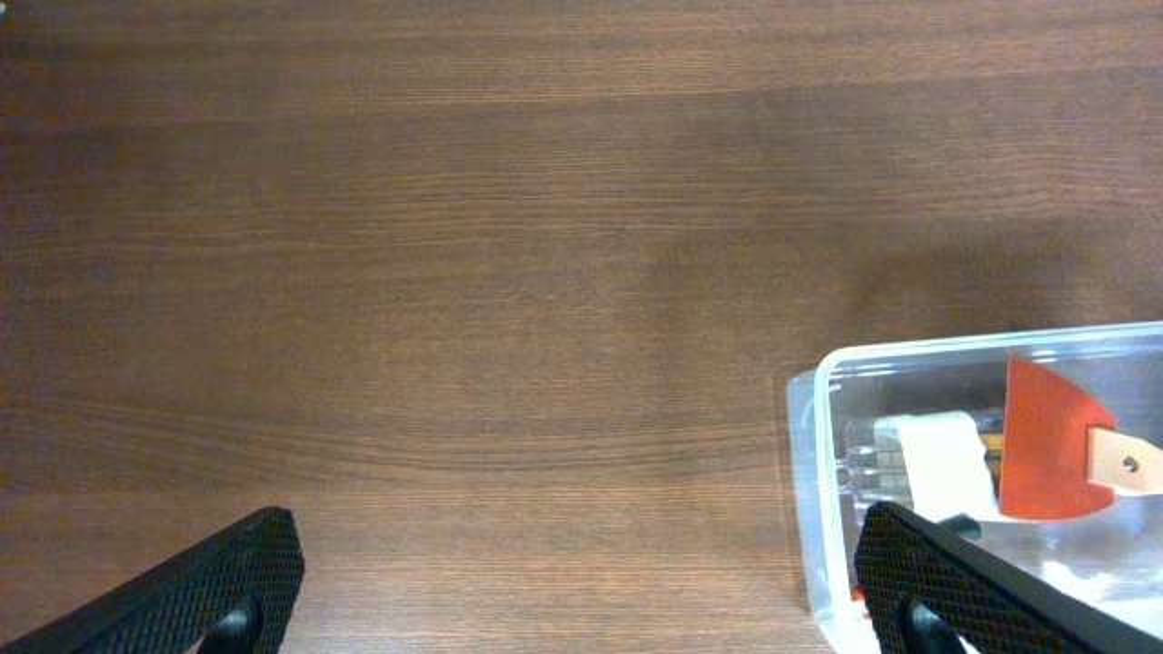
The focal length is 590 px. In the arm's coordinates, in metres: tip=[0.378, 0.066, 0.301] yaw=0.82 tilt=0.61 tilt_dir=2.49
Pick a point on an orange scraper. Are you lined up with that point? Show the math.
Orange scraper: pixel (1073, 462)
Going straight down, the gripper lands at: (611, 448)
Offset right in the picture ≈ 0.280 m
Offset up in the picture ≈ -0.004 m
Picture right, in the arm's axes = (cos(yaw), sin(yaw)) = (cos(0.82), sin(0.82)) = (0.682, 0.731)
Picture up, in the arm's axes = (-sin(yaw), cos(yaw)) = (-0.731, 0.682)
Move = offset right × picture right + offset up × picture up = 0.280 × (0.682, 0.731) + (-0.004) × (-0.731, 0.682) = (0.194, 0.202) m
New position = tip + move = (0.378, 0.066) + (0.194, 0.202) = (0.572, 0.268) m
Distance to move = √(0.194² + 0.202²) = 0.280 m
Lined up (within 0.02 m)? 0.280 ≥ 0.02, so no
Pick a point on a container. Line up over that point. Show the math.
Container: pixel (1096, 553)
Going straight down, the gripper lands at: (611, 448)
Offset right in the picture ≈ 0.312 m
Offset up in the picture ≈ -0.063 m
Picture right, in the arm's axes = (cos(yaw), sin(yaw)) = (cos(0.82), sin(0.82)) = (0.682, 0.731)
Picture up, in the arm's axes = (-sin(yaw), cos(yaw)) = (-0.731, 0.682)
Move = offset right × picture right + offset up × picture up = 0.312 × (0.682, 0.731) + (-0.063) × (-0.731, 0.682) = (0.259, 0.185) m
New position = tip + move = (0.378, 0.066) + (0.259, 0.185) = (0.637, 0.251) m
Distance to move = √(0.259² + 0.185²) = 0.318 m
Lined up before moving (within 0.02 m)? 0.318 ≥ 0.02, so no
